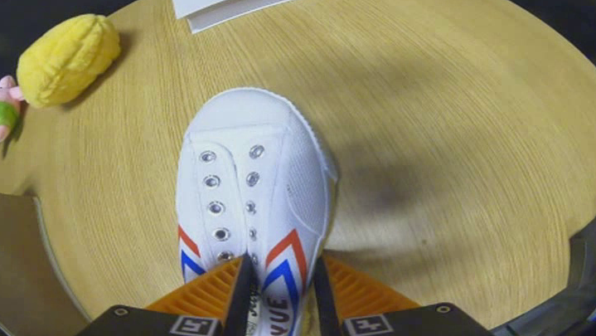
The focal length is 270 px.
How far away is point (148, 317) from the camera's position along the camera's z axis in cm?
7.0

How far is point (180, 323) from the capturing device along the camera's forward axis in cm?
7.1

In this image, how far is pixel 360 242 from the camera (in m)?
0.150

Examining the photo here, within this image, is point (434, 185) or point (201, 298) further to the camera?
point (434, 185)

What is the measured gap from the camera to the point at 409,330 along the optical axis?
70 mm

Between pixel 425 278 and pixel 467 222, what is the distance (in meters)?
0.048

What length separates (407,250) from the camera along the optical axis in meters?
0.146

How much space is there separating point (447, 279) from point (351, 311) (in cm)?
9.5

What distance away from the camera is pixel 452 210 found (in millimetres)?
150

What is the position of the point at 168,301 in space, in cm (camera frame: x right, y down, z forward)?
(-5.0, 5.4, 8.6)

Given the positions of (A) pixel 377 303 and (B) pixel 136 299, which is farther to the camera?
(B) pixel 136 299

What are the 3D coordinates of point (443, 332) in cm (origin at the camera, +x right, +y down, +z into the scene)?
(5.4, 5.3, 6.7)

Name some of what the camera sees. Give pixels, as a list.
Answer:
- white canvas shoe (251, 192)
- wooden table (450, 109)
- yellow plush toy (70, 59)

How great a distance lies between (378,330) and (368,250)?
0.078 meters

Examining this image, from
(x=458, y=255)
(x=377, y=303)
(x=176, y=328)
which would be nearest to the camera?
(x=176, y=328)

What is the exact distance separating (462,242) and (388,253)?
0.188ft

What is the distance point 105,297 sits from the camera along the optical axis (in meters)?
0.142

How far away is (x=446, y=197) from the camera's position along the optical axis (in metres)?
0.152
